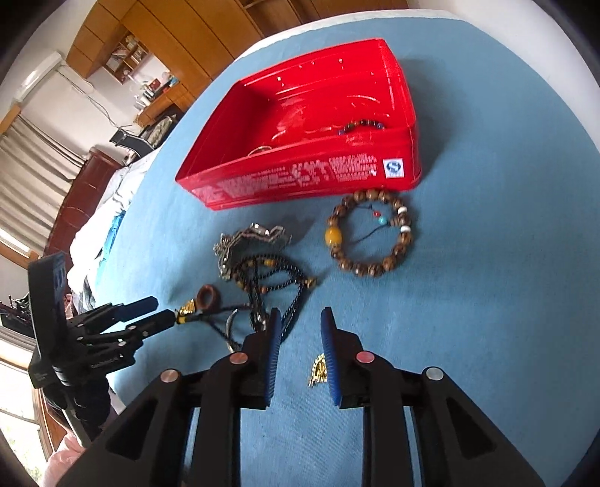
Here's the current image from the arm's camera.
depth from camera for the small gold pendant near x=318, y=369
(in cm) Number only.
15.1

